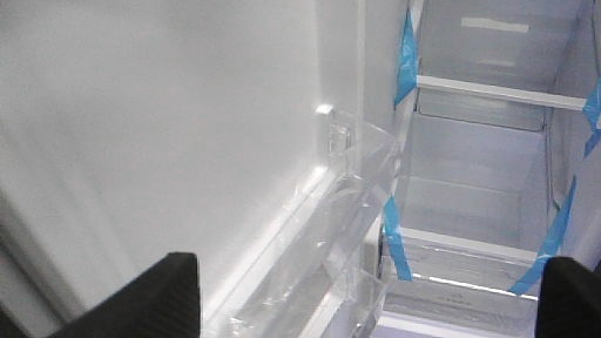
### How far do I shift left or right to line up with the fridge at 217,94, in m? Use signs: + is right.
-0.089

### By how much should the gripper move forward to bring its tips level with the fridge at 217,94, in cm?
22.8

